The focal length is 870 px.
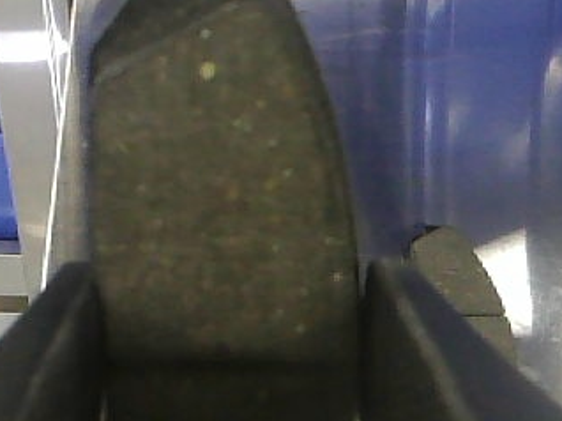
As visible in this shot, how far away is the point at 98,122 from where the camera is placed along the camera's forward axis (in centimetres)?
10.4

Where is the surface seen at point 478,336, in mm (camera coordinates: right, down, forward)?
(22, 14, 102)

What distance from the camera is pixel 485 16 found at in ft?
1.782

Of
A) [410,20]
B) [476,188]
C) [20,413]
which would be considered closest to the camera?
[20,413]

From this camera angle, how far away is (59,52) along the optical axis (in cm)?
65.7

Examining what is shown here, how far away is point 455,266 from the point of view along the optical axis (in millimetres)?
394

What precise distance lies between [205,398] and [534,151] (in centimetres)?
38.4

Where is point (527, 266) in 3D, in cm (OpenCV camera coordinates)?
(11.2, 2.5, 41.0)

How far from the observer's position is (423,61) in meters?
0.506

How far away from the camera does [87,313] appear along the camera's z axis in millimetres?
103

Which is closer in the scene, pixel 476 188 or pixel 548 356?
pixel 548 356

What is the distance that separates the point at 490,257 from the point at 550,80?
0.482 ft

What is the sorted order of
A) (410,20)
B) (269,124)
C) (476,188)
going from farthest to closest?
1. (410,20)
2. (476,188)
3. (269,124)

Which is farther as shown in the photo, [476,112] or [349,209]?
[476,112]

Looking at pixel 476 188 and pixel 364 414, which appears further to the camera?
pixel 476 188

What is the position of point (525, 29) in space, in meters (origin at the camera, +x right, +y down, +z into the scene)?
(0.151, -0.112, 0.539)

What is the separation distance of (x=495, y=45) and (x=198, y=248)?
453 millimetres

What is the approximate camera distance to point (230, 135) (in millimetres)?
105

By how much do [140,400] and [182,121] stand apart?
0.034 metres

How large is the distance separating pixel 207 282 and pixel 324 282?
1.4 centimetres

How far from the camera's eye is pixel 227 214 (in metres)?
0.105

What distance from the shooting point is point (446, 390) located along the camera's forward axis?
8.7cm

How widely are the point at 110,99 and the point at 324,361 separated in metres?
0.041
